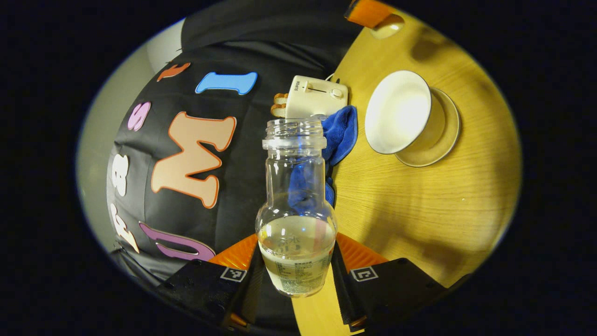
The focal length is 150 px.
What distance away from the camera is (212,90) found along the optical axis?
0.459 meters

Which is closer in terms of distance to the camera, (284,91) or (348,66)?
(348,66)

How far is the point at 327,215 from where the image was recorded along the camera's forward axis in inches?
3.75

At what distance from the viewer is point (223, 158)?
457 mm

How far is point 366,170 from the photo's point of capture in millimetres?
225

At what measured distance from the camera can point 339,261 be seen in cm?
8.5

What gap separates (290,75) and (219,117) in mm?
359

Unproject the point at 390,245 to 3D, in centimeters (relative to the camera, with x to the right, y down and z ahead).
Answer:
(10.2, 9.3, 12.2)

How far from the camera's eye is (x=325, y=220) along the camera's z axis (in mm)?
93

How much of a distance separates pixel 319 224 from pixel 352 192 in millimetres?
184

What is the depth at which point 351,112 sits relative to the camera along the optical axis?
28.5 centimetres

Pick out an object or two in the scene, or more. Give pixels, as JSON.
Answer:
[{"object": "water bottle", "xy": [296, 219]}, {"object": "teacup", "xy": [397, 112]}]

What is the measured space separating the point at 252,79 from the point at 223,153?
0.372m

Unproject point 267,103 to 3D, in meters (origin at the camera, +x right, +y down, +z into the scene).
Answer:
(-0.117, -0.291, 0.504)

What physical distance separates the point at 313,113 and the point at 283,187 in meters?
0.303

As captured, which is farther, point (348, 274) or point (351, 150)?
point (351, 150)

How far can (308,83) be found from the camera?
289 mm
